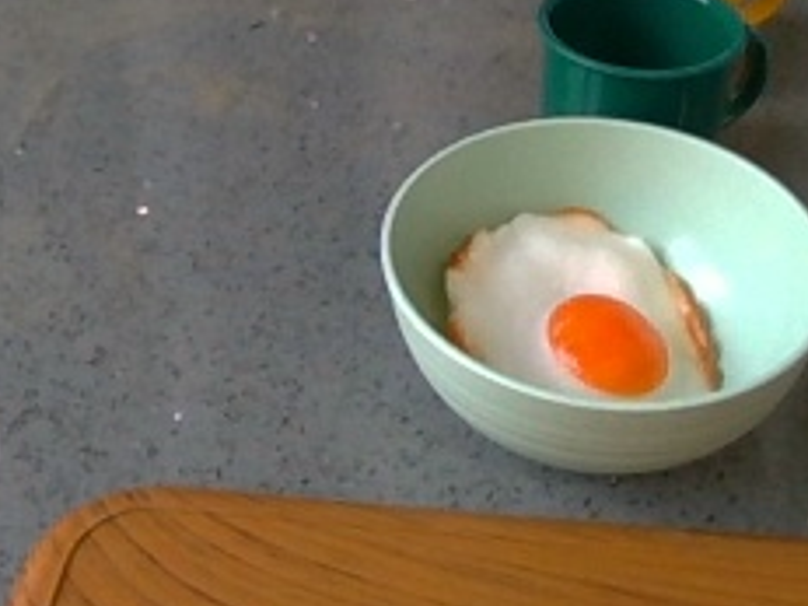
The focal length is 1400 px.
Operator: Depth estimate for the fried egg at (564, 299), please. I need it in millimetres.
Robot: 436 millimeters
